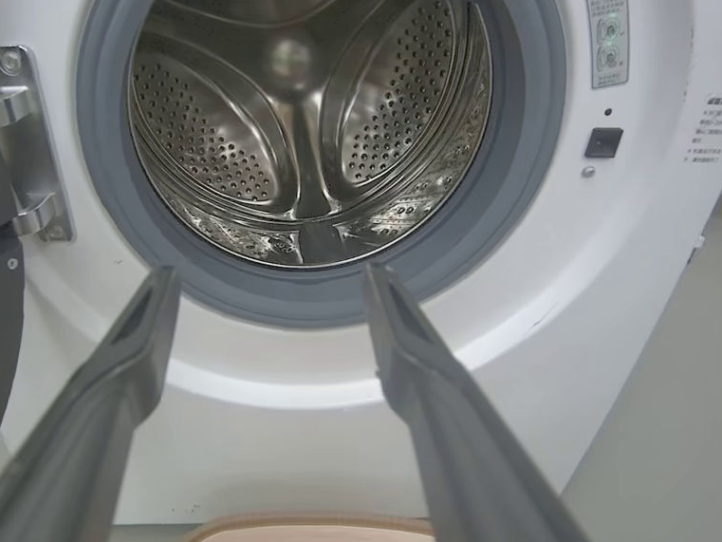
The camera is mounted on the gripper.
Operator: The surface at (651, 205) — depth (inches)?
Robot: 15.3 in
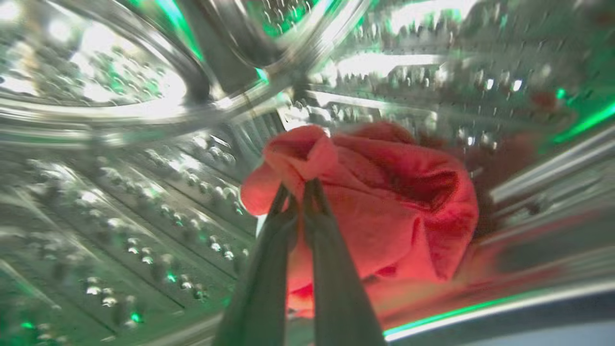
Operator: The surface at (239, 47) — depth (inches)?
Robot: 12.0 in
